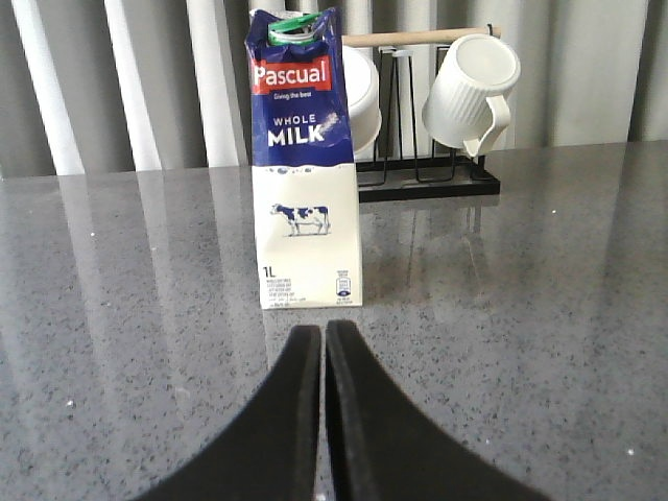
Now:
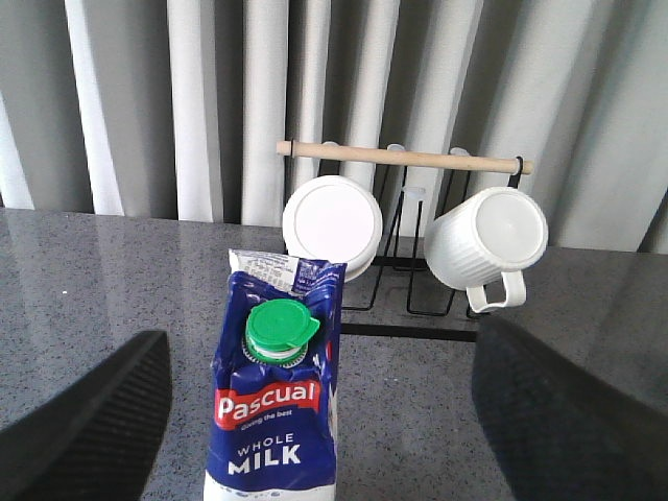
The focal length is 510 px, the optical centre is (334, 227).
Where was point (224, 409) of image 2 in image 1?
[259, 75]
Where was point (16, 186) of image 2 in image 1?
[69, 153]
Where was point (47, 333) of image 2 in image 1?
[108, 225]
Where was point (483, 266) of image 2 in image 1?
[470, 96]
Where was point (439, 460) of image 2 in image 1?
[457, 247]
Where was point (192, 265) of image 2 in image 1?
[225, 185]
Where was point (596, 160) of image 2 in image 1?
[569, 58]
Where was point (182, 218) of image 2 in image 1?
[211, 165]
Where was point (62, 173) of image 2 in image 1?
[106, 140]
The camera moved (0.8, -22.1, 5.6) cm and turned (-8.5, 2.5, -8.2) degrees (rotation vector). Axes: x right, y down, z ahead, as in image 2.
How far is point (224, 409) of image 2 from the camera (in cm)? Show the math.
Same point in image 1: (259, 75)
Lens distortion: small
Corrected for the turn = (259, 75) rotated by (8.5, -2.5, 8.2) degrees = (261, -25)
Parallax in y = -25 - 409 = -434 px
Pixels from centre = -25 - 227 = -252 px
Depth = (focal length × move down - pixels from centre × move ahead) / parallax = (510 × (-22.1) - (-252) × 5.6) / (-434) = (-11271 - (-1411.2)) / (-434) = -9859.8 / (-434) = 22.7 cm
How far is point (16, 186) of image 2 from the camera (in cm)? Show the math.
Same point in image 1: (69, 153)
Lens distortion: small
Corrected for the turn = (69, 153) rotated by (8.5, -2.5, 8.2) degrees = (49, 29)
Parallax in y = 29 - 186 = -157 px
Pixels from centre = 29 - 227 = -198 px
Depth = (focal length × move down - pixels from centre × move ahead) / parallax = (510 × (-22.1) - (-198) × 5.6) / (-157) = (-11271 - (-1108.8)) / (-157) = -10162.2 / (-157) = 64.7 cm
